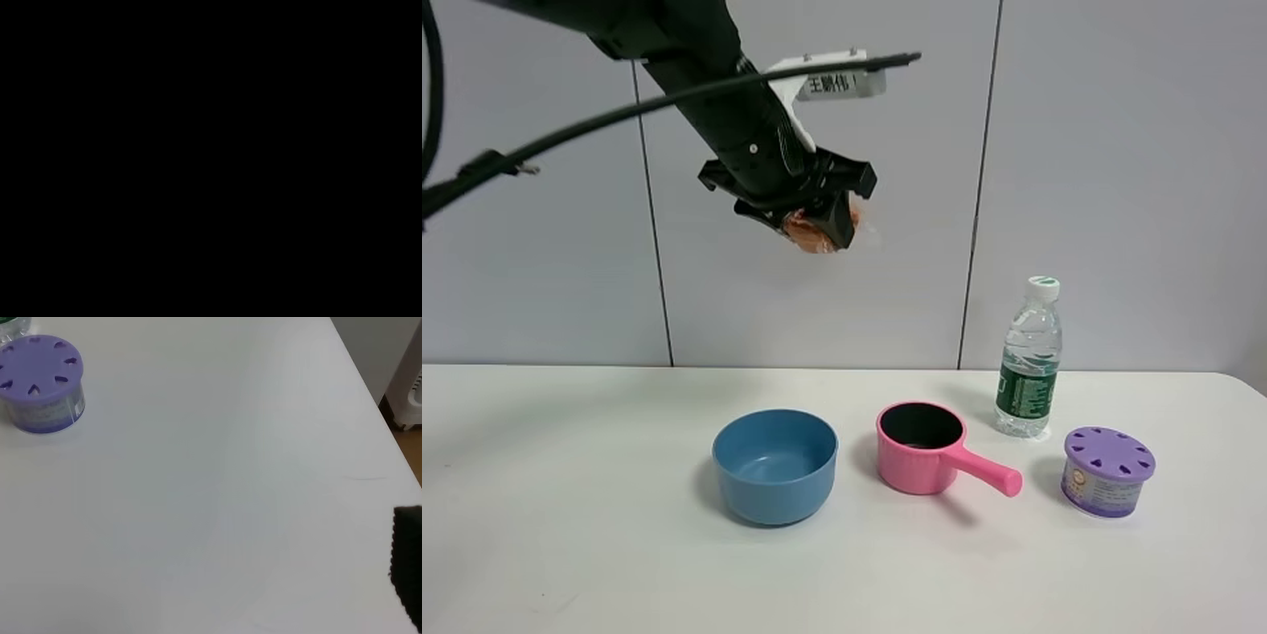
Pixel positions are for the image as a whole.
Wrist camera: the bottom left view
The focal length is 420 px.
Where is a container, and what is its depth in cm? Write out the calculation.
Pixel: (36, 382)
Endpoints: (33, 334), (37, 432)
Size in the image = sqrt((37 - 33)**2 + (432 - 334)**2) = 98 px
True size ~ 10.6 cm
Distance = focal length * true size / size in the image = 420 * 10.6 / 98 = 45.4 cm
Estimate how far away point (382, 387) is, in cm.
158.9
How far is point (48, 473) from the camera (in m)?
0.41
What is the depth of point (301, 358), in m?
0.56
